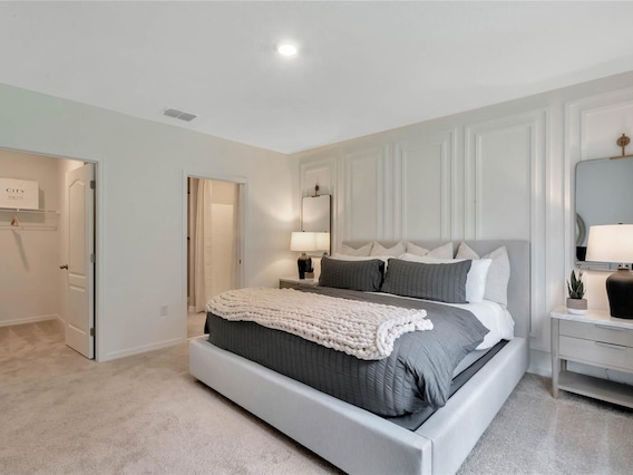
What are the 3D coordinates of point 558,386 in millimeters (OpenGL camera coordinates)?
(1790, -1097, -2450)

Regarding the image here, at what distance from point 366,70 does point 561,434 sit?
8.86 ft

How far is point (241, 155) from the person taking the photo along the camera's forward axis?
4.39 m

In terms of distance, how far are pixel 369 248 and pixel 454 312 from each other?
174 centimetres

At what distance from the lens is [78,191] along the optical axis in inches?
138

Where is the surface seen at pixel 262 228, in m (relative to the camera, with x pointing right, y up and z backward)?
(-0.74, 0.13, -4.65)

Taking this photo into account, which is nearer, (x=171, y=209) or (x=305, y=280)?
(x=171, y=209)

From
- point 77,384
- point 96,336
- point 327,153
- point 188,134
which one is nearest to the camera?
point 77,384

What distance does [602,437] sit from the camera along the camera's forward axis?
1.97m

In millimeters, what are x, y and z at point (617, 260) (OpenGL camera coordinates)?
(2005, -151, -2200)

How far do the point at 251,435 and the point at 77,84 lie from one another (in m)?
2.95

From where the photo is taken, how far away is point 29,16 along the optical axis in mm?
1902

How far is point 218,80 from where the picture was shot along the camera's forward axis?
266 cm

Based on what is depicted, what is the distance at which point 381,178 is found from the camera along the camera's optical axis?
3973 millimetres

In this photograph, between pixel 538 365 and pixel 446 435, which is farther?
pixel 538 365

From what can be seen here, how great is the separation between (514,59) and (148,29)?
2.38 meters

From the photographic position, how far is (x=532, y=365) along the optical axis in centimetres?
294

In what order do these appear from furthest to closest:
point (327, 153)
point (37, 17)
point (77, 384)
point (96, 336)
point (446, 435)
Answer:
point (327, 153) > point (96, 336) > point (77, 384) > point (37, 17) > point (446, 435)

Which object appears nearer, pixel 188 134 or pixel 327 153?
pixel 188 134

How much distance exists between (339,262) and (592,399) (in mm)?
2284

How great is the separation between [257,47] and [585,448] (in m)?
3.09

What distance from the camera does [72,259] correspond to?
361cm

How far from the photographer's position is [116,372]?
2967 mm
